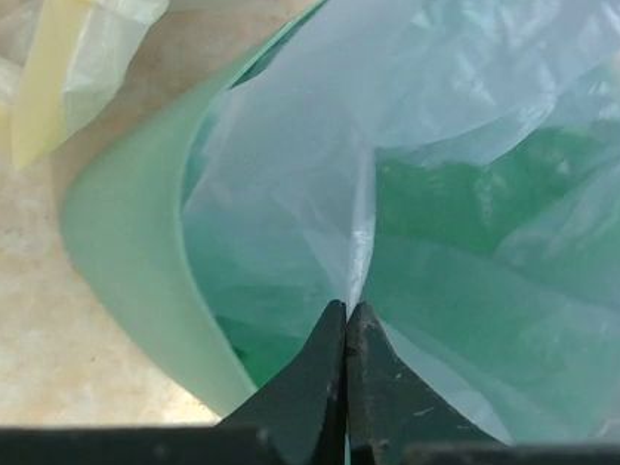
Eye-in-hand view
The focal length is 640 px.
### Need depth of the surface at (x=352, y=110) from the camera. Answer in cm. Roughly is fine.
Approximately 17 centimeters.

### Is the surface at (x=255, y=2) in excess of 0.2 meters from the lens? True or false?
true

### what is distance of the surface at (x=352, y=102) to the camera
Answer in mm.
Maybe 169 millimeters.

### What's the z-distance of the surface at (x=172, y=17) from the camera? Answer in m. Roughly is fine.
Depth: 0.45 meters.

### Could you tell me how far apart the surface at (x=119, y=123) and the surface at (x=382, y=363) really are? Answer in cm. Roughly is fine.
It comes to 36 centimeters.

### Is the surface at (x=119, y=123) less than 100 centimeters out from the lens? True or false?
true

